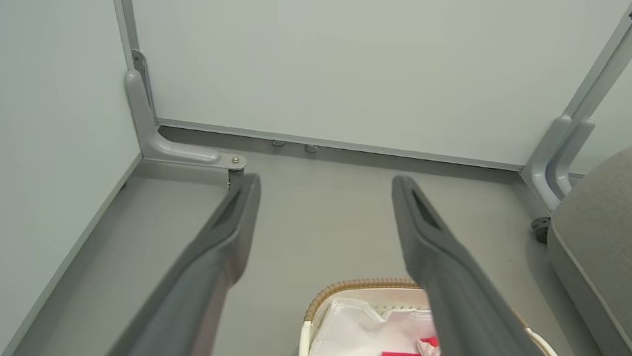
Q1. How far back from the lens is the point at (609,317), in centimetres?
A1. Somewhere near 49.8 centimetres.

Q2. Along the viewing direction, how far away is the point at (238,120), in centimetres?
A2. Roughly 76.5 centimetres from the viewpoint.

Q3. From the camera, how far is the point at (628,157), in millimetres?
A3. That's 519 millimetres.

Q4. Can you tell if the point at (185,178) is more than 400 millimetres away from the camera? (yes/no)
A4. yes

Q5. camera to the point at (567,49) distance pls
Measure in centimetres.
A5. That's 65.3 centimetres.

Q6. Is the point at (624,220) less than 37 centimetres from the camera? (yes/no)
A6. no

